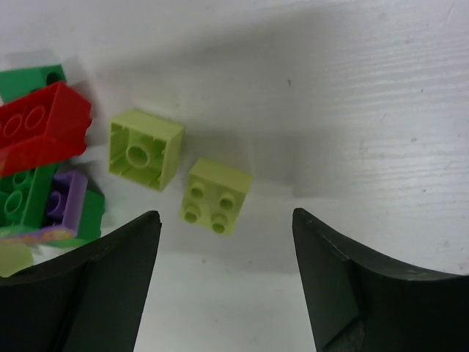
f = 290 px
The lateral offset of the small dark green lego @ <18, 82> from the gripper fingertips is eleven centimetres left.
Compared with the jaws, the purple lego @ <64, 207> is off to the left.
The left/right displacement of the yellow-green brick @ <145, 143> relative to the tool tip is four centimetres left.
In the gripper's forward direction, the gap from the tips to the small dark green lego @ <18, 82> measures five centimetres.
